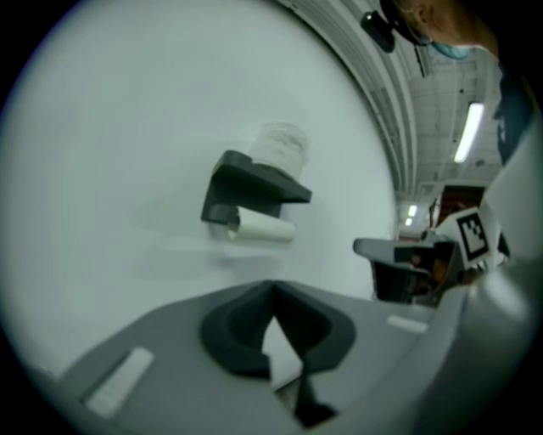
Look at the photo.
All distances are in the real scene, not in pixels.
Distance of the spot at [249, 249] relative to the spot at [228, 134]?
Roughly 23.4cm.
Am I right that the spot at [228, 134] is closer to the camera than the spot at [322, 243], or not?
Yes.
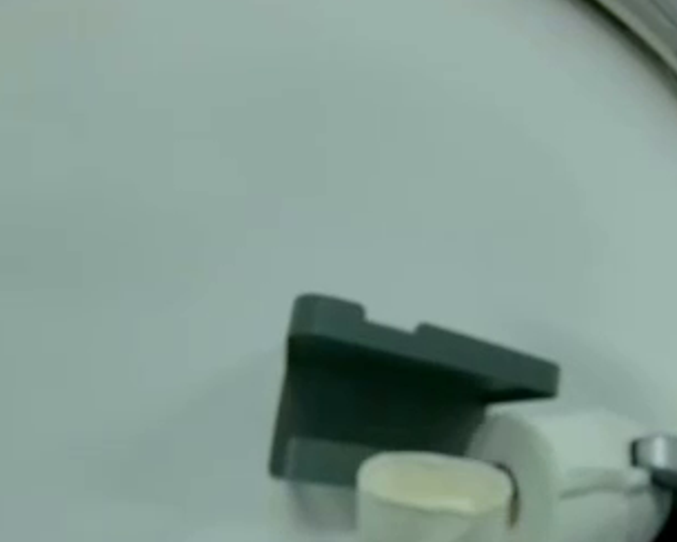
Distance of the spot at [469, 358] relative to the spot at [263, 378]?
Roughly 14.0cm.
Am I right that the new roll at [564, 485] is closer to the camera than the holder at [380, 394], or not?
Yes.
